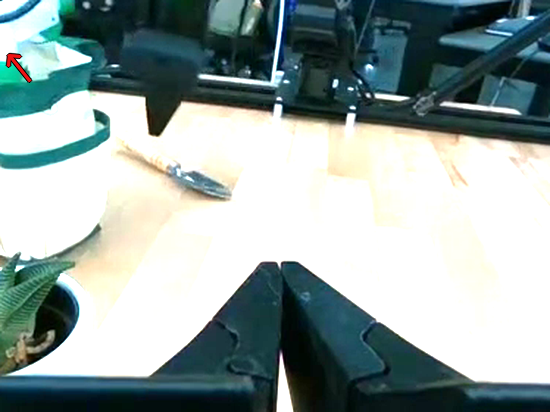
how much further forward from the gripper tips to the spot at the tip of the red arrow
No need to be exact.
214 mm

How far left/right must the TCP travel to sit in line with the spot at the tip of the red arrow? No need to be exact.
151 mm left

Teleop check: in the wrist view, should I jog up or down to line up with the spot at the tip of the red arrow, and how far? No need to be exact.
39 mm up

